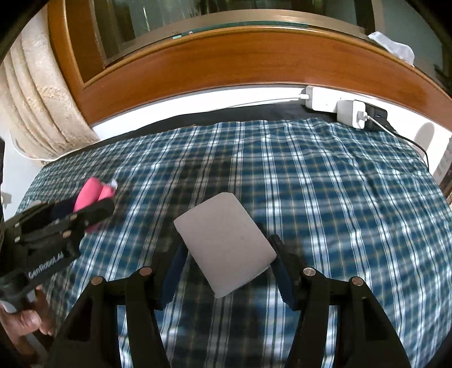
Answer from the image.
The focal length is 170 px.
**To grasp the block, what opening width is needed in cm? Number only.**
4.3

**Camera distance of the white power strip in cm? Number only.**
23.6

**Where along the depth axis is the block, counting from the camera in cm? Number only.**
10.0

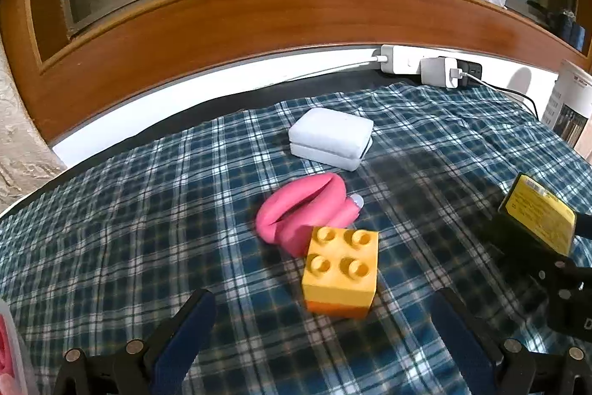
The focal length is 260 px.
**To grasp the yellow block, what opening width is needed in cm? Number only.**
3.1

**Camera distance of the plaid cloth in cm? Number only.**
18.1

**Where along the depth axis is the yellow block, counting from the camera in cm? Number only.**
10.9

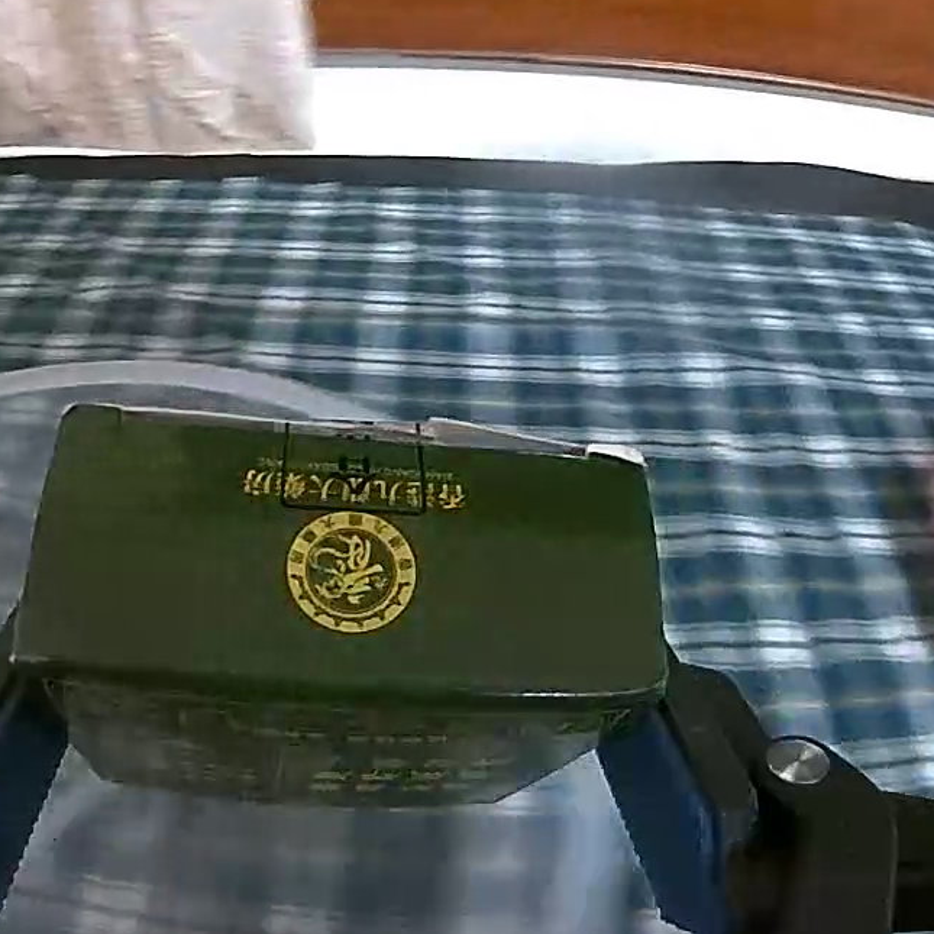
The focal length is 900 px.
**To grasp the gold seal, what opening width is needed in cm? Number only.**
1.3

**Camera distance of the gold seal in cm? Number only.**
8.7

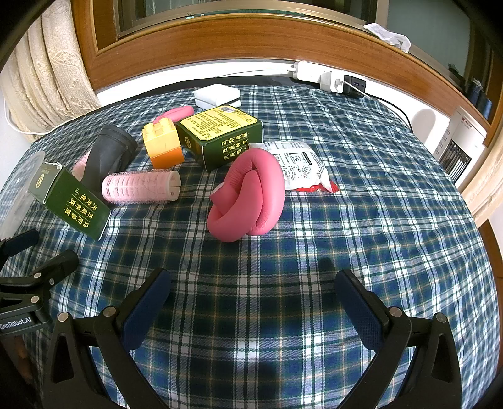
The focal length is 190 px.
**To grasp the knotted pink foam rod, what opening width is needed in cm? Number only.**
4.1

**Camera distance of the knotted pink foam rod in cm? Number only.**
11.4

